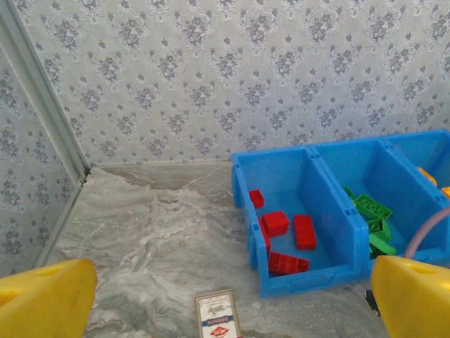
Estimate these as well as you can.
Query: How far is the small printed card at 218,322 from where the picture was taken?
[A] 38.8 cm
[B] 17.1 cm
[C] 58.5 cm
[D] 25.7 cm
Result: A
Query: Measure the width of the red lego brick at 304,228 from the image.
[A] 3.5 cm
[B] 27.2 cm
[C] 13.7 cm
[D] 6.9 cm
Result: A
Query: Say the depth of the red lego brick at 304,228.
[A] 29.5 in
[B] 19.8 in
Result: B
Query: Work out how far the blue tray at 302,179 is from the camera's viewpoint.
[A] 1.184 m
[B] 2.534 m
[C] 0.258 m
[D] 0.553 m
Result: D
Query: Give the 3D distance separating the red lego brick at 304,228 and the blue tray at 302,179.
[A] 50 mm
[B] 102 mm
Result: B
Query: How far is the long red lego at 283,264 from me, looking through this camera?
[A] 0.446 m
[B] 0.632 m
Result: A
